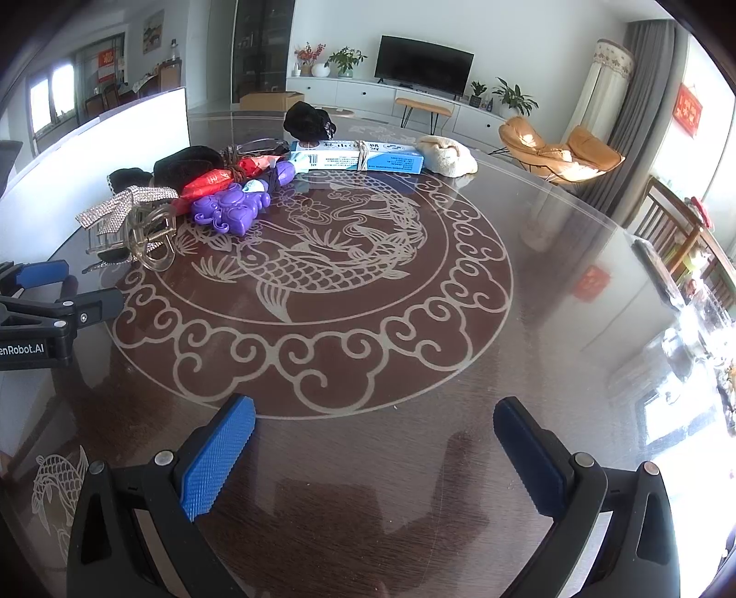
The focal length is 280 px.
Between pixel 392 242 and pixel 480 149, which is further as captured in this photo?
pixel 480 149

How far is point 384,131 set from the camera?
1.297 feet

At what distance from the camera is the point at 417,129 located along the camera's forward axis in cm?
218.0

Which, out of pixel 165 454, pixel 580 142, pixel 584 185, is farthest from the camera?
pixel 584 185

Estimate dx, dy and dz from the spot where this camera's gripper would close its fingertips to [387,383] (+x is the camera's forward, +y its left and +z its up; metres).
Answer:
(0.001, -0.006, 0.005)

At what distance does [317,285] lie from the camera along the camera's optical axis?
16.1 centimetres

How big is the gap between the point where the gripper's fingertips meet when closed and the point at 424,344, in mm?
38

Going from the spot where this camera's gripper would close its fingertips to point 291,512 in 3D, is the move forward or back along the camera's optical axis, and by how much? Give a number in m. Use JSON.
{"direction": "back", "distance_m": 0.042}

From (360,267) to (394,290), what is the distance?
0.03m

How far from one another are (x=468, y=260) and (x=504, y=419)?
131mm

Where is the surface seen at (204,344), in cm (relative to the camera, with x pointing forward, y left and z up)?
(12.6, 8.6, -1.5)

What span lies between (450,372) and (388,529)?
82mm

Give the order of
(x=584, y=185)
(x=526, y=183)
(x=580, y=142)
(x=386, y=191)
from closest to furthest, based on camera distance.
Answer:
(x=386, y=191), (x=526, y=183), (x=580, y=142), (x=584, y=185)

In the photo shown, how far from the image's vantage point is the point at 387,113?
7.134 feet

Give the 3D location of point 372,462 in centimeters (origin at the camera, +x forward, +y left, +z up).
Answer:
(10.6, 0.0, -6.1)

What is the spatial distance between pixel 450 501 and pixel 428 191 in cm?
26.6

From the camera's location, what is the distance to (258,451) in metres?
0.10

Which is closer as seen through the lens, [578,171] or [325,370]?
[325,370]

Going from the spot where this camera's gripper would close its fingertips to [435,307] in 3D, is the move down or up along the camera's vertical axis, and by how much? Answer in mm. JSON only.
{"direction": "up", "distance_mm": 42}

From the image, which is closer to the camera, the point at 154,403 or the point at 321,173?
the point at 154,403

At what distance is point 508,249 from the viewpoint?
0.22 meters

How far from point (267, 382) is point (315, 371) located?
2.4 centimetres

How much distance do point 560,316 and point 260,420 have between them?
8.18 inches

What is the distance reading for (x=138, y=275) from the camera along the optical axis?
145 millimetres

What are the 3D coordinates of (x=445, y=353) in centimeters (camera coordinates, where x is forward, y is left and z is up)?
(14.6, -3.8, -1.9)

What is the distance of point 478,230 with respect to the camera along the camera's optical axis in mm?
231

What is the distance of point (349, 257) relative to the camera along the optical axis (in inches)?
7.10
